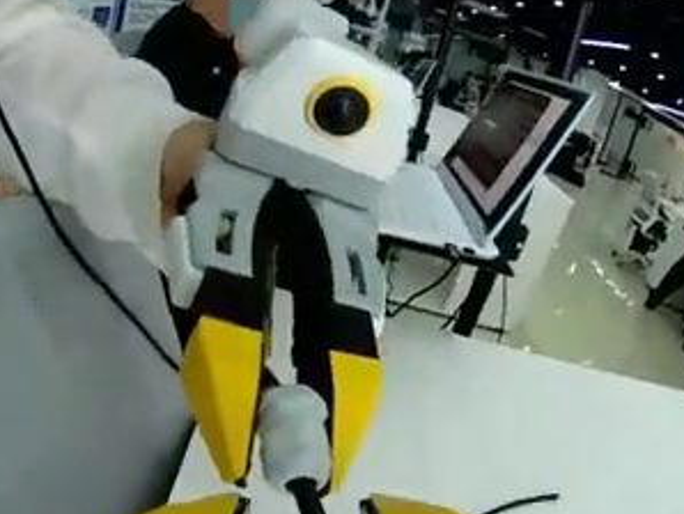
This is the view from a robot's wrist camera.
please estimate depth for the surface at (574, 453) Judging by eye, the surface at (574, 453) is 50.8 centimeters from the camera.
Please identify which of the surface at (639, 276) and the surface at (134, 127) is nearest the camera. Looking at the surface at (639, 276) and the surface at (134, 127), the camera sits closer to the surface at (134, 127).
How much extra depth does the surface at (58, 333) have over the surface at (10, 301)? Taking the surface at (10, 301) as the reference, the surface at (58, 333) is farther away by 3.7 centimeters.
Can you tell if the surface at (8, 177) is more than 10 centimeters away from the camera? Yes
How far back from the lens is the surface at (58, 359)? The distance between the camera and the surface at (58, 359) comes out to 26.4 centimeters.
how far apart the surface at (639, 276) and the surface at (10, 301) The surface at (10, 301) lies at a distance from the surface at (639, 276) of about 444.2 centimeters.
Determine the distance from the surface at (574, 453) to the surface at (58, 333). The surface at (574, 453) and the surface at (58, 333) sit about 56.0 centimeters from each other.
